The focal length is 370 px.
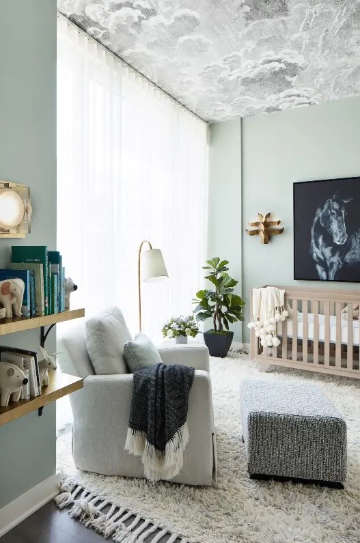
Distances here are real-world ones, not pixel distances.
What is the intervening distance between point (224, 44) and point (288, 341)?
2.72m

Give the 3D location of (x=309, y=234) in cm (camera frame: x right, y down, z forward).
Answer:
(141, -40, 401)

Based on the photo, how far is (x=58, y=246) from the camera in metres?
2.42

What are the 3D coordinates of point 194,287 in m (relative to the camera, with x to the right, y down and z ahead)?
(0.17, 0.19, 4.33)

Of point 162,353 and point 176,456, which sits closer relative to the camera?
point 176,456

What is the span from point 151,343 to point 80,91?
1.76m

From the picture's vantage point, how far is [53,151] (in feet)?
6.04

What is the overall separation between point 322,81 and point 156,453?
336cm

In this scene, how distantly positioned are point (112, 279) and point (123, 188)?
77 centimetres

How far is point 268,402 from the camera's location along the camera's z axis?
2.00 metres

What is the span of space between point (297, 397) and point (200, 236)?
8.66 feet

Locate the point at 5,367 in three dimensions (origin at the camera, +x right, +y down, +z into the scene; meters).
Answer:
(-0.67, 0.37, 1.43)

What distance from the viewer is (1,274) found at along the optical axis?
1488mm

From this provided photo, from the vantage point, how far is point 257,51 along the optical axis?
2828mm

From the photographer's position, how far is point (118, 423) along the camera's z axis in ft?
6.10

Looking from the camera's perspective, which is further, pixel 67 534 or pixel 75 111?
pixel 75 111

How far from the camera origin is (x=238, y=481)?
1.89 meters

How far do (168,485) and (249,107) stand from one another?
3677 millimetres

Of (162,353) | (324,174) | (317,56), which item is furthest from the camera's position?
(324,174)

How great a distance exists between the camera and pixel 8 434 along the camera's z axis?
1618 millimetres

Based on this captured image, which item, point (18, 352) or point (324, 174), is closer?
point (18, 352)

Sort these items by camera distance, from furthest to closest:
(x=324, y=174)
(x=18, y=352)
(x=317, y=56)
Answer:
(x=324, y=174), (x=317, y=56), (x=18, y=352)

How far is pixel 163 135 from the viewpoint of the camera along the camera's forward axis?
3.63m
